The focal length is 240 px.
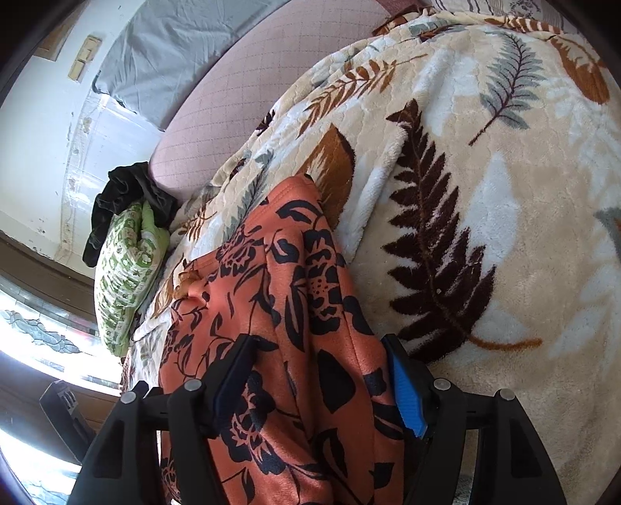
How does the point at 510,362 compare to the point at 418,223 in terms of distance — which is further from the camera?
the point at 418,223

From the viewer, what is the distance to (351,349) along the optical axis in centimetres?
10.4

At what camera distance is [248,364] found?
0.338ft

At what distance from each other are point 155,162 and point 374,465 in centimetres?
66.3

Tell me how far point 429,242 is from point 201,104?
1.637 feet

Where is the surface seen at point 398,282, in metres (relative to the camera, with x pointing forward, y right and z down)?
(0.135, 0.049, 0.005)

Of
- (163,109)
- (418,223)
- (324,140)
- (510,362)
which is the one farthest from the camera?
(163,109)

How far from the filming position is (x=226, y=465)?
10.6cm

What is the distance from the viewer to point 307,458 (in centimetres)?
8.0

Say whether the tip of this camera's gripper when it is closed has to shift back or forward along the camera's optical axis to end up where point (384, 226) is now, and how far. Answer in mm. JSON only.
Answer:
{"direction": "forward", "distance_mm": 29}

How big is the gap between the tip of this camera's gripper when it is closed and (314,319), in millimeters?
18

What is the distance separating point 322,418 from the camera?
0.318 ft

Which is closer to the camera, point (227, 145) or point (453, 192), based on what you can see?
point (453, 192)

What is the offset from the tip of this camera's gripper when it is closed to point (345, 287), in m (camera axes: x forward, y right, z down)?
(-0.008, 0.015, -0.030)

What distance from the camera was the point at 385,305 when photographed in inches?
5.33

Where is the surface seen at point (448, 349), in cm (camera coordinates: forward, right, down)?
(10.1, 6.6, 3.7)

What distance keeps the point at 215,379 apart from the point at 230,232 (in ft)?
0.883

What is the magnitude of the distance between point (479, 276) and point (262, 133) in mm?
396

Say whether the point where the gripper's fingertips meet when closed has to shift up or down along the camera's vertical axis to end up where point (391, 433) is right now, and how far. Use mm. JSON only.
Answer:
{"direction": "down", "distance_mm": 33}

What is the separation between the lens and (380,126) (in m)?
0.190

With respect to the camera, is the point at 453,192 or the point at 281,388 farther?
the point at 453,192

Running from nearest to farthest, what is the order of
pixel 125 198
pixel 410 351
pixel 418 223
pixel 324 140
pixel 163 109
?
1. pixel 410 351
2. pixel 418 223
3. pixel 324 140
4. pixel 163 109
5. pixel 125 198

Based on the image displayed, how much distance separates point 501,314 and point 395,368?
2.31 inches

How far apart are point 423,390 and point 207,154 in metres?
0.518

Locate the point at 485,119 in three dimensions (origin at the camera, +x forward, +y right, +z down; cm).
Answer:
(11.6, 12.8, -11.6)

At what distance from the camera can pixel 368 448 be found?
0.271 feet

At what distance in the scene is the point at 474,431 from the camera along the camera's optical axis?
3.01 inches
